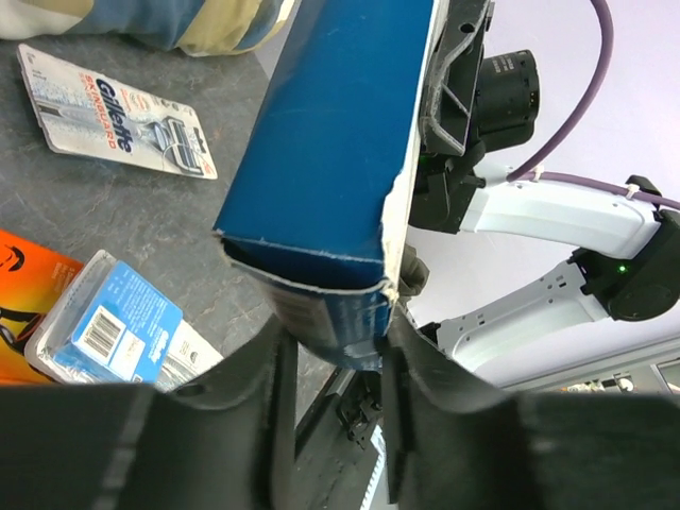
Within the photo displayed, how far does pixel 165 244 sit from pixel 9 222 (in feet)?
0.444

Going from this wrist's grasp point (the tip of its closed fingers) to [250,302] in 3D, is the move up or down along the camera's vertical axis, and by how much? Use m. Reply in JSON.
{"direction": "down", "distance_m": 0.036}

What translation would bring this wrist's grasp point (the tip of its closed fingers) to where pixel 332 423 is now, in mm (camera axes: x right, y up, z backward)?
(-16, -193, -376)

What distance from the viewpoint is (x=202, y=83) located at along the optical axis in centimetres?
60.9

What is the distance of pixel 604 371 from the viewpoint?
84.7 cm

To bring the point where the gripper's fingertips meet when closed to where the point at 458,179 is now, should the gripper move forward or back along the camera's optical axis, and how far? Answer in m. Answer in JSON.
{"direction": "forward", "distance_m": 0.200}

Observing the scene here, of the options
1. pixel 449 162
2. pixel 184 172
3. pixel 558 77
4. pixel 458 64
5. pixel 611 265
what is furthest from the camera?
pixel 558 77

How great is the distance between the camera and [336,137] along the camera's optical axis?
0.081 metres

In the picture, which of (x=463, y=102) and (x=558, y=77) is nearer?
(x=463, y=102)

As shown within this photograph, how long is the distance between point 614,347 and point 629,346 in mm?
26

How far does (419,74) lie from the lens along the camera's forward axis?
0.290 ft

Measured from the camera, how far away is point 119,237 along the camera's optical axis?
1.257ft

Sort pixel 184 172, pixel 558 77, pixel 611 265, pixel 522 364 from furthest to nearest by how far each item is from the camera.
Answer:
pixel 522 364, pixel 558 77, pixel 184 172, pixel 611 265

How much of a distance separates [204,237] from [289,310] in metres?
0.416

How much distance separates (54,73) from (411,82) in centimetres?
41.1

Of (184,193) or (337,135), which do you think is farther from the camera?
(184,193)

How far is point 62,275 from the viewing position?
0.300 meters

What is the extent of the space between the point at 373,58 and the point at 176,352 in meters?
0.332

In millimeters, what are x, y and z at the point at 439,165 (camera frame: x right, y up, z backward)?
(75, 74, -336)

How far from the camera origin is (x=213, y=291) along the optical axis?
45.4 centimetres

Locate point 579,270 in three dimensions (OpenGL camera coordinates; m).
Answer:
(0.259, -0.015, -0.459)

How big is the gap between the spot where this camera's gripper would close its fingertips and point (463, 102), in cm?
15.8

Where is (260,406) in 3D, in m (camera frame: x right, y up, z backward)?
(-0.013, -0.023, -0.062)

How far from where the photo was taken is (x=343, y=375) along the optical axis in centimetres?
59.4

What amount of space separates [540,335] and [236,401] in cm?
49.9

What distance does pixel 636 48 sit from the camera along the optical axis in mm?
647

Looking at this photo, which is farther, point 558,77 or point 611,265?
point 558,77
